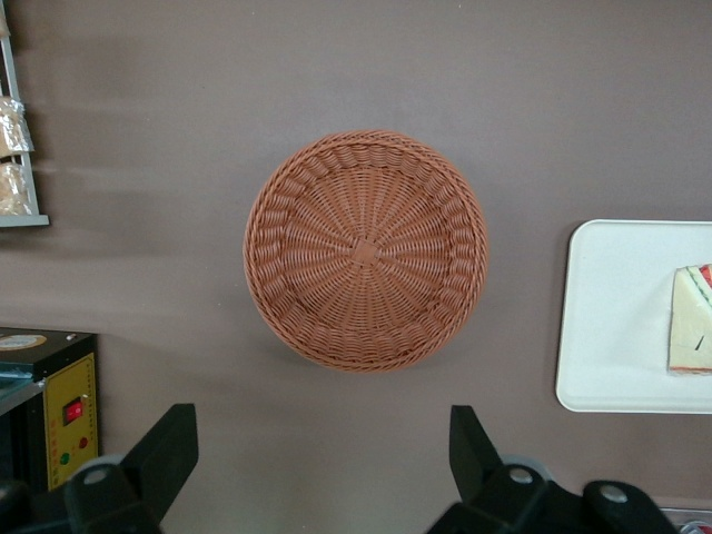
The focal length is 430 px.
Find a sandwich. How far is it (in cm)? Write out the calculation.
Pixel: (692, 333)
Endpoints: (689, 266), (689, 372)
Apparent size = 372 − 266 = 106 px
Physical size ≈ 14.7 cm
Distance from the camera = focal length × physical size ÷ apparent size = 430 × 14.7 ÷ 106 = 59.6 cm
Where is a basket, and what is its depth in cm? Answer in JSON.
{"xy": [367, 248], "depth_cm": 55.2}
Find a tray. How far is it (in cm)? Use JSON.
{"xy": [612, 313], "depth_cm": 57.7}
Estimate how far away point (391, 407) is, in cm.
60.4
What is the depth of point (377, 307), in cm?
56.6
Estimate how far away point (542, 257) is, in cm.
56.8
